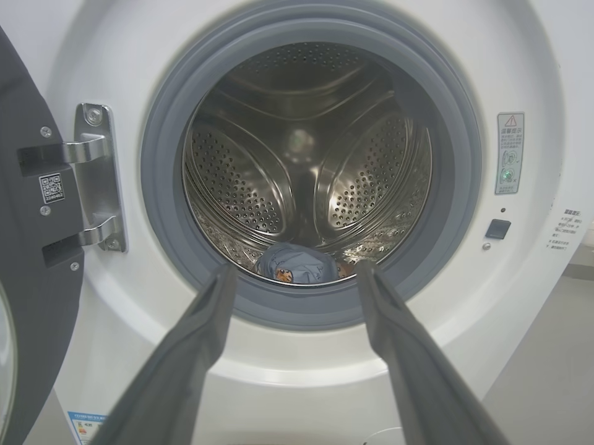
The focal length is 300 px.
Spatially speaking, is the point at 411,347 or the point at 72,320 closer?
the point at 411,347

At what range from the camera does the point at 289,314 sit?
1.197 ft

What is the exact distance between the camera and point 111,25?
21.7 cm

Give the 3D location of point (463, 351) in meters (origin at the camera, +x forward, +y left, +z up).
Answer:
(0.373, -0.207, -0.161)

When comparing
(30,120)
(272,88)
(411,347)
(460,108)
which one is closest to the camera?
(411,347)

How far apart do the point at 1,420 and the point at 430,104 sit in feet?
1.148

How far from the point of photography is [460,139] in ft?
0.887

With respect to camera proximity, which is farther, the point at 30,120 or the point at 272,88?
the point at 272,88

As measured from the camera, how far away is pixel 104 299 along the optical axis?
31.5cm

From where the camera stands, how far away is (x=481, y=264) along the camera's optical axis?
0.338 metres

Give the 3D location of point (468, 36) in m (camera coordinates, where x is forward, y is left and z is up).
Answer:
(0.233, -0.137, 0.149)

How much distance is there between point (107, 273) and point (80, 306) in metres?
0.045

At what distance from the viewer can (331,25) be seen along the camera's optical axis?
8.85 inches

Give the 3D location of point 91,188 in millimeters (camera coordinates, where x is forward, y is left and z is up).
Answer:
(266, 179, 30)

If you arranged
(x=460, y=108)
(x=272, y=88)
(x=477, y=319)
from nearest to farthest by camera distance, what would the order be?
(x=460, y=108), (x=477, y=319), (x=272, y=88)

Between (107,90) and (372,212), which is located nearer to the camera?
(107,90)

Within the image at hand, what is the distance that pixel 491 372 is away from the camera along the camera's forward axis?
0.396 metres

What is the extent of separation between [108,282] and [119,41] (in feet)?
0.751

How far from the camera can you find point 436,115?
26.6 centimetres

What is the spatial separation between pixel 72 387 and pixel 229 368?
195 millimetres

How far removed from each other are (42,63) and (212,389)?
1.221ft

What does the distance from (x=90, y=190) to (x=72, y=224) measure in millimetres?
39

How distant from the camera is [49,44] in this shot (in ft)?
0.680
